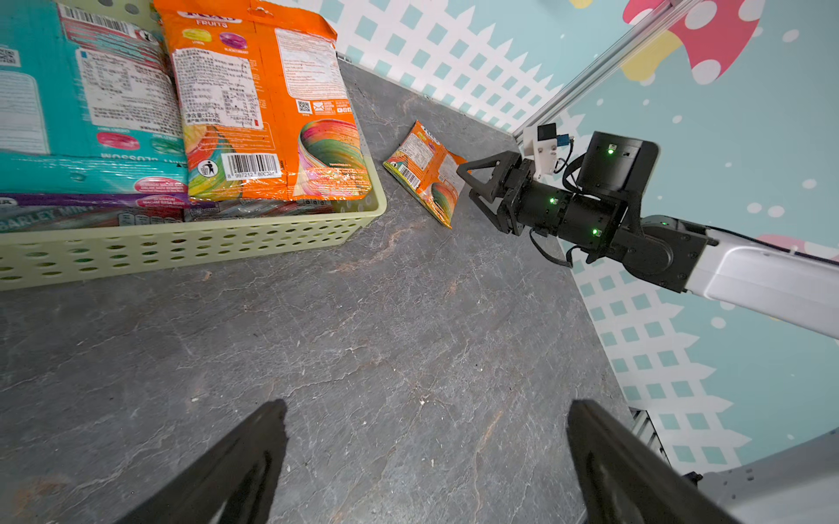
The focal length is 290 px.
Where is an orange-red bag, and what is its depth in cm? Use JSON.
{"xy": [272, 143], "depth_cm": 23.2}
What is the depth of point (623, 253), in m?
0.329
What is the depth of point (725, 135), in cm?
56.5
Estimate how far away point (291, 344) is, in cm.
26.8
